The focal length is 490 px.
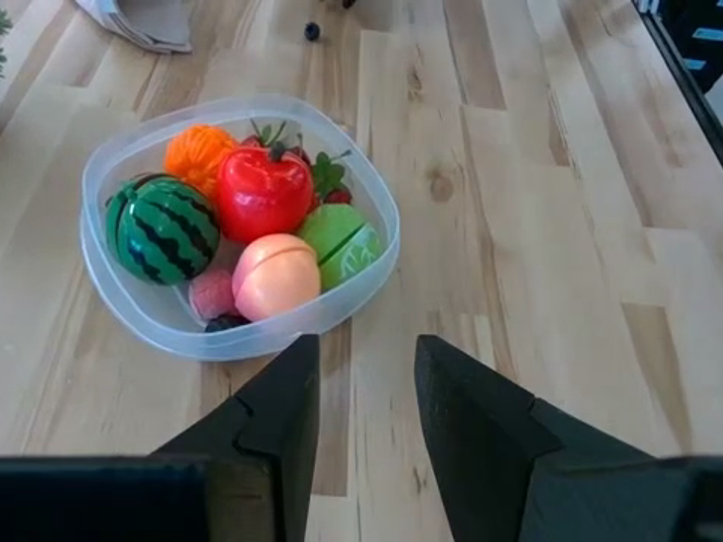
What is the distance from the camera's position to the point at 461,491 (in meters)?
0.081

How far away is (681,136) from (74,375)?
509 mm

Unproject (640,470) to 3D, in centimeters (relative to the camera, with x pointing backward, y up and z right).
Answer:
(-4.3, -1.7, 2.4)

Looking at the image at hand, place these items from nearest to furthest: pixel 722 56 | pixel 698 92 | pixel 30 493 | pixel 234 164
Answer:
1. pixel 30 493
2. pixel 234 164
3. pixel 698 92
4. pixel 722 56

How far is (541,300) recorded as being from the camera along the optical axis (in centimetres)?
32.7

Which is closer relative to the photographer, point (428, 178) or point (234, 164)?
point (234, 164)

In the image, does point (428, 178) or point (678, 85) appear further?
point (678, 85)

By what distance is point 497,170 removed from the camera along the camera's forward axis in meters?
0.388

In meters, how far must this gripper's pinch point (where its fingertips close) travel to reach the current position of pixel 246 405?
0.044

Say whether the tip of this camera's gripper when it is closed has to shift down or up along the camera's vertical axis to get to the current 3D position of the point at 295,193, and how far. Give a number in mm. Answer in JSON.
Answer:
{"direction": "up", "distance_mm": 64}

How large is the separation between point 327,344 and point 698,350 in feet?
0.783

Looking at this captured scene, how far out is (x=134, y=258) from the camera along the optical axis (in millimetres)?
252

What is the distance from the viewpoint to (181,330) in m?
0.273

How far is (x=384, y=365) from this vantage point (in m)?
0.286

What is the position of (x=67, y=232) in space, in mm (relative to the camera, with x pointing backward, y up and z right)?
(-304, 25, -191)

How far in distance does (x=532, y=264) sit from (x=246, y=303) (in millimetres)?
199

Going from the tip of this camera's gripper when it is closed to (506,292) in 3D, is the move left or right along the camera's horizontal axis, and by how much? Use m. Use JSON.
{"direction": "right", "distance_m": 0.092}

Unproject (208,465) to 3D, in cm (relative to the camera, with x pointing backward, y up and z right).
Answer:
(-3.5, -1.4, -1.1)

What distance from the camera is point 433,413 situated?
0.094 metres

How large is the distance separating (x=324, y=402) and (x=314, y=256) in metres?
0.081

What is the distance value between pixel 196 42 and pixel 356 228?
270 millimetres

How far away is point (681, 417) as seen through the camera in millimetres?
295

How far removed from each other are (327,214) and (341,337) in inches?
2.91

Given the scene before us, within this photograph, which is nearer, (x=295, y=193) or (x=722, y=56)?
(x=295, y=193)

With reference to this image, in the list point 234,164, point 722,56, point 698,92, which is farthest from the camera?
point 722,56

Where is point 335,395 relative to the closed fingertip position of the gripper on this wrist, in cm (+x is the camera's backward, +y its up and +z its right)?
(-16.2, -4.9, -1.8)

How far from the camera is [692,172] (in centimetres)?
41.9
